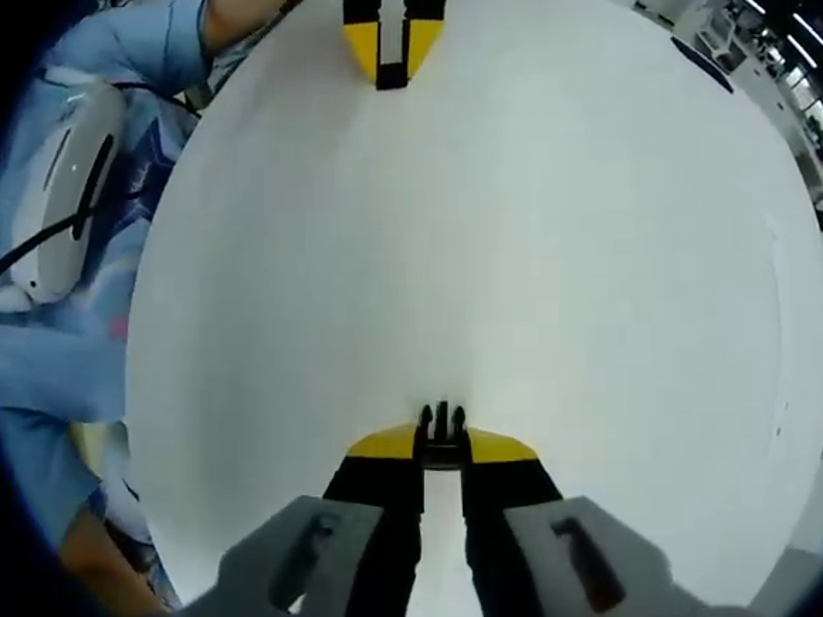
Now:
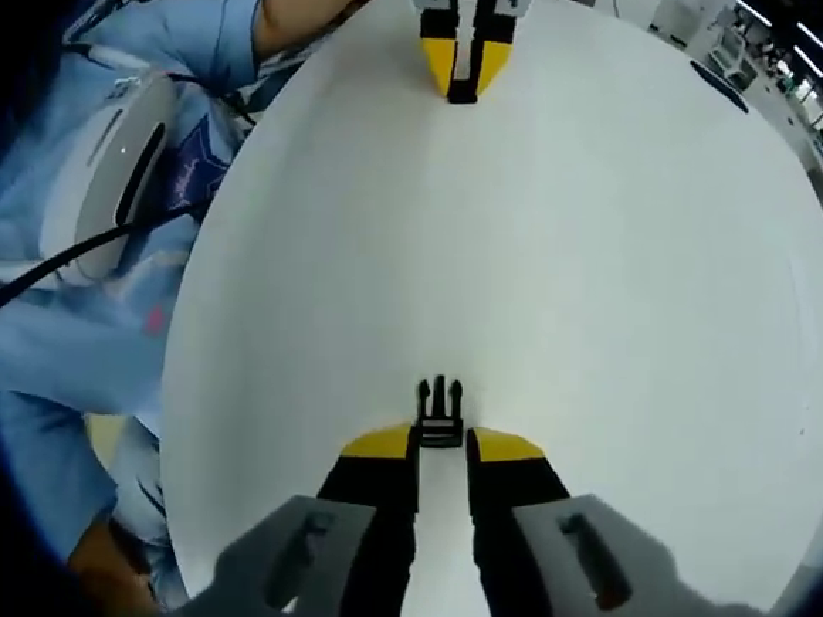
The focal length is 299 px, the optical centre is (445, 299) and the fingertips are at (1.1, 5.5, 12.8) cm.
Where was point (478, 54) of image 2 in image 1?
[407, 34]
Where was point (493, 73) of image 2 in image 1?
[424, 52]
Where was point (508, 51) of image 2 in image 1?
[439, 28]
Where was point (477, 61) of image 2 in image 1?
[406, 42]
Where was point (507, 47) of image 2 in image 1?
[437, 24]
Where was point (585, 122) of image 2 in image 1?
[536, 98]
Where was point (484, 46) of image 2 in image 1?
[411, 25]
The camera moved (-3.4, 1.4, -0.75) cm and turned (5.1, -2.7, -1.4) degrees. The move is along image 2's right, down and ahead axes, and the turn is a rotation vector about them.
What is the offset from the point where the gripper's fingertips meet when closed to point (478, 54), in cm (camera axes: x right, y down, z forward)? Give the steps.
Same point in image 1: (407, 34)
Lens distortion: too large to triangulate
Depth by eye ≈ 14.6 cm
Right of the camera ≈ 2.2 cm
Down from the camera ≈ -16.1 cm
From the fingertips = (right, down, depth) - fingertips = (2.2, -16.1, 14.6) - (1.1, 5.5, 12.8) = (1.1, -21.6, 1.8) cm
Between the fingers? no
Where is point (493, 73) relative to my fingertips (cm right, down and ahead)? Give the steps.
Same point in image 1: (424, 52)
Lens distortion: too large to triangulate
Depth by eye ≈ 15.5 cm
Right of the camera ≈ 3.2 cm
Down from the camera ≈ -15.1 cm
From the fingertips = (right, down, depth) - fingertips = (3.2, -15.1, 15.5) - (1.1, 5.5, 12.8) = (2.1, -20.6, 2.7) cm
Between the fingers? no
